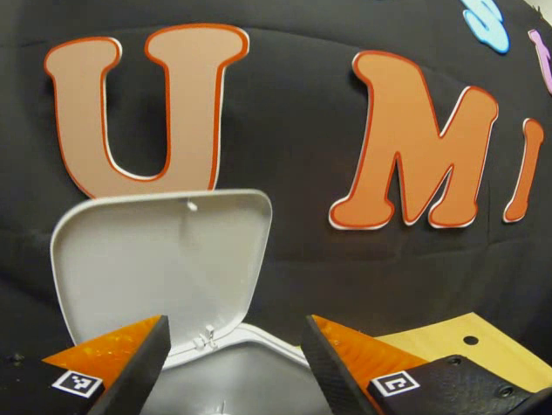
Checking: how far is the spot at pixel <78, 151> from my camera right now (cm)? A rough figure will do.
About 35 cm.
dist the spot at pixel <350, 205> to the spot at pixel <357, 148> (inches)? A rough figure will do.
I get 4 in.
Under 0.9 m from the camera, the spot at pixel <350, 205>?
yes
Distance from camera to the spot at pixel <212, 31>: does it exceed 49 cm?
no
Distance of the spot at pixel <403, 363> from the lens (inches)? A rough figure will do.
Depth: 3 in.
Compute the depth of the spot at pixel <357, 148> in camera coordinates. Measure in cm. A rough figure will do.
Its depth is about 41 cm.
